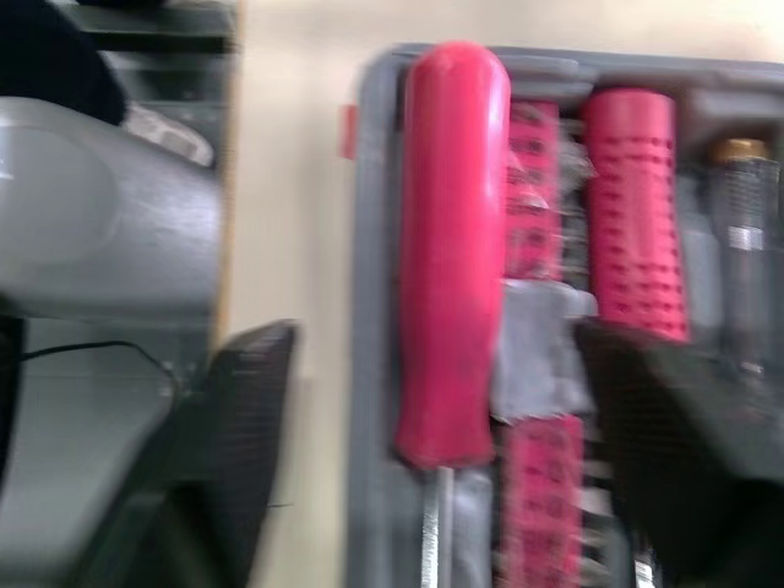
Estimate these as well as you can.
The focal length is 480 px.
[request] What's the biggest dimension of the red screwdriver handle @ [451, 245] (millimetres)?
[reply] Roughly 95 mm.
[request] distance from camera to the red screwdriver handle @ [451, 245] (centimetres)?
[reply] Roughly 10.4 cm.
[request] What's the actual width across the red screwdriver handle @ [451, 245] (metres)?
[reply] Roughly 0.023 m.
